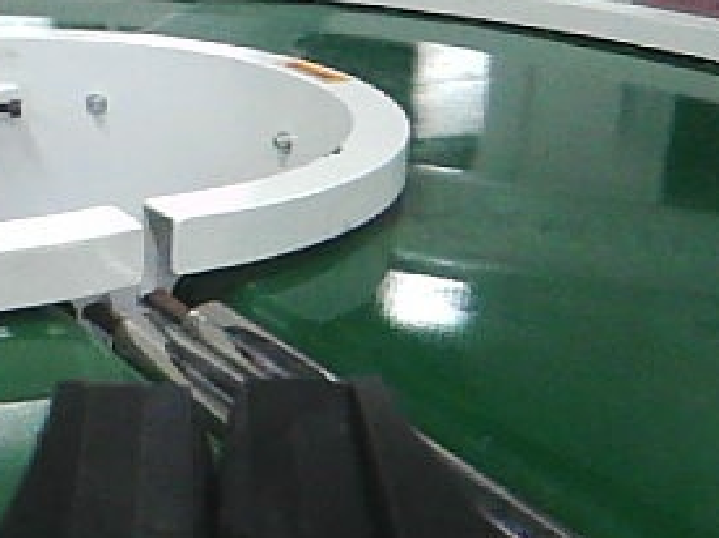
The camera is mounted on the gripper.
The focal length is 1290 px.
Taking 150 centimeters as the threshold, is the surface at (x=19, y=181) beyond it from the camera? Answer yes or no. no
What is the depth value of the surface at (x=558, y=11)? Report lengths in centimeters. around 143.9 centimeters
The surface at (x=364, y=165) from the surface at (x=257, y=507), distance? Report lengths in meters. around 0.684 meters
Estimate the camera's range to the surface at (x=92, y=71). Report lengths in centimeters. around 109.0 centimeters
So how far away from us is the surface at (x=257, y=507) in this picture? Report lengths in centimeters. around 10.2 centimeters
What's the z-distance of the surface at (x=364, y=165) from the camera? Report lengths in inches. around 30.7 inches
